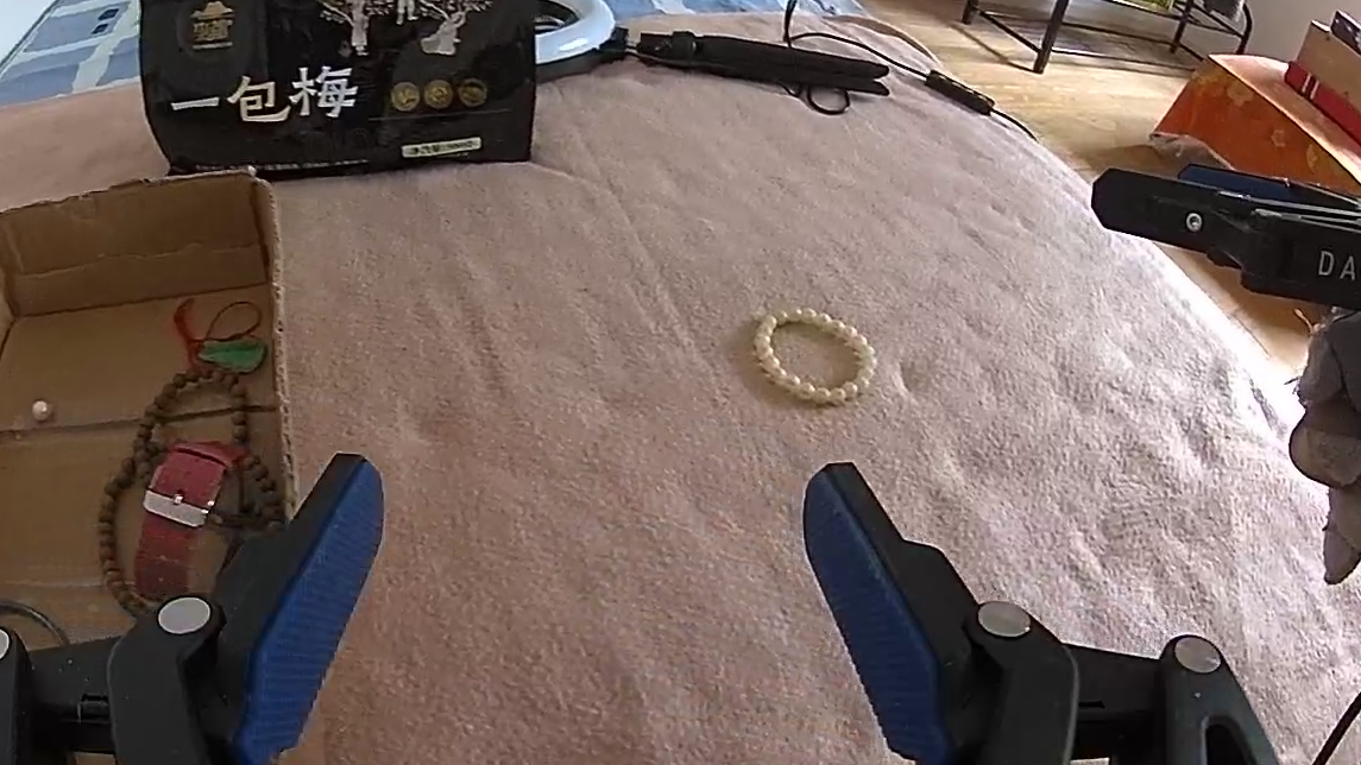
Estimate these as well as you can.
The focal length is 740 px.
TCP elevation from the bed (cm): 12.8
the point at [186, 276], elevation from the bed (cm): 1.9
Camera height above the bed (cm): 23.9
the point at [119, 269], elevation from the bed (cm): 2.9
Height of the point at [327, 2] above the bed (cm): 10.5
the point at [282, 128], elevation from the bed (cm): 3.9
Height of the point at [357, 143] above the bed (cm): 2.6
